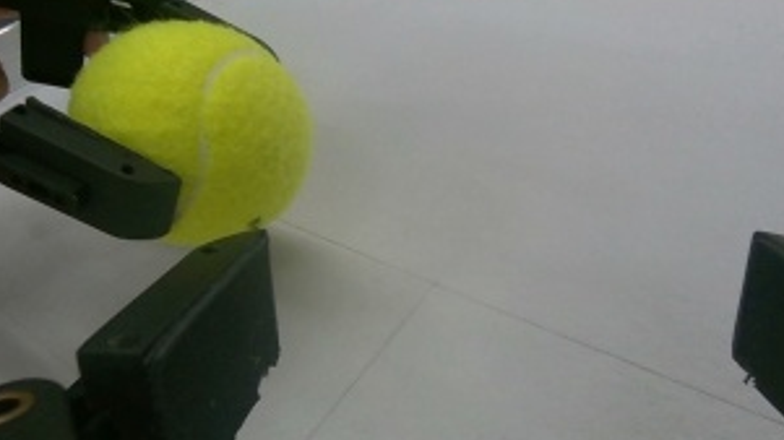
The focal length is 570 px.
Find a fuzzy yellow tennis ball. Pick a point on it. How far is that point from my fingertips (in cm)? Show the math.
Where the fingertips would meet: at (497, 264), depth ~ 11.2 cm
Fuzzy yellow tennis ball: at (186, 95), depth ~ 14.6 cm
Ahead = object depth - fingertip depth = 14.6 - 11.2 = 3.4 cm
Right of the fingertips ~ -7.8 cm
Down from the fingertips ~ -4.2 cm
Total distance = sqrt(ahead**2 + right**2 + down**2) = sqrt(3.4**2 + (-7.8)**2 + (-4.2)**2) = 9.5 cm
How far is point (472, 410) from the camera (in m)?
0.167
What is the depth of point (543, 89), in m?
0.282
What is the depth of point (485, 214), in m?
0.225
